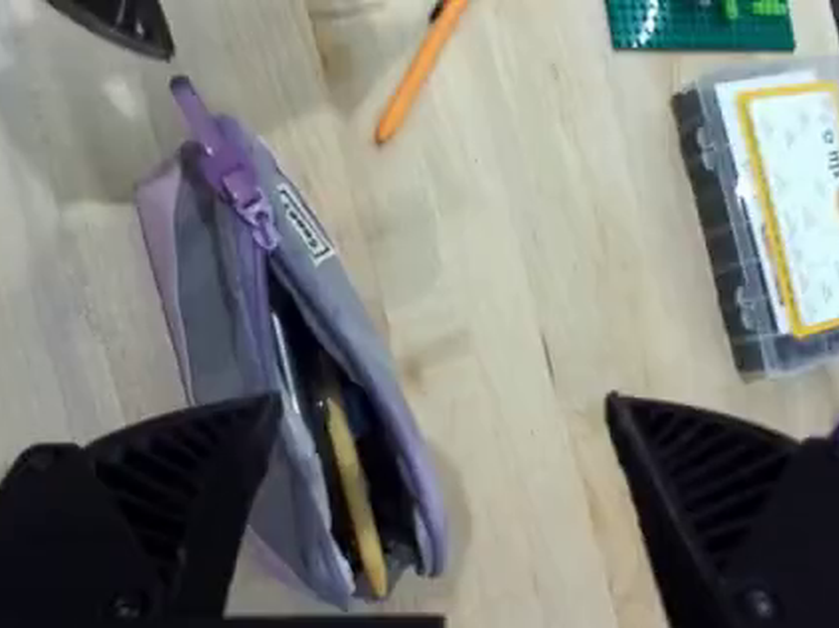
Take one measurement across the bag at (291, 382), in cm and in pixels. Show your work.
Real size ≈ 21.9 cm
Endpoints: (181, 149), (389, 589)
Size in pixels = √((389 - 181)² + (589 - 149)²) = 487 px
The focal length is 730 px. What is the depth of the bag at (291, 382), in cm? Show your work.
Distance from the camera = focal length × real size / size in pixels = 730 × 21.9 / 487 = 32.8 cm
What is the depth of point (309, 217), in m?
0.32
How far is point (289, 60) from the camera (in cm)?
38.1
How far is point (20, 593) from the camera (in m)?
0.11
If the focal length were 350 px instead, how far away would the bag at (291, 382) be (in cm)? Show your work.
Distance from the camera = focal length × real size / size in pixels = 350 × 21.9 / 487 = 15.7 cm
